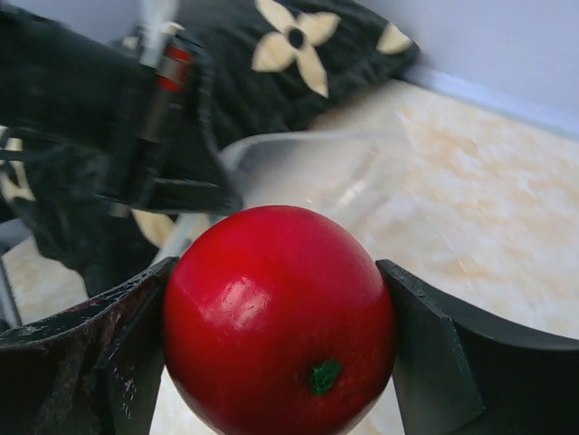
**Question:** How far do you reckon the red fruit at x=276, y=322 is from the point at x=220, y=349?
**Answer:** Best guess: 1.6 centimeters.

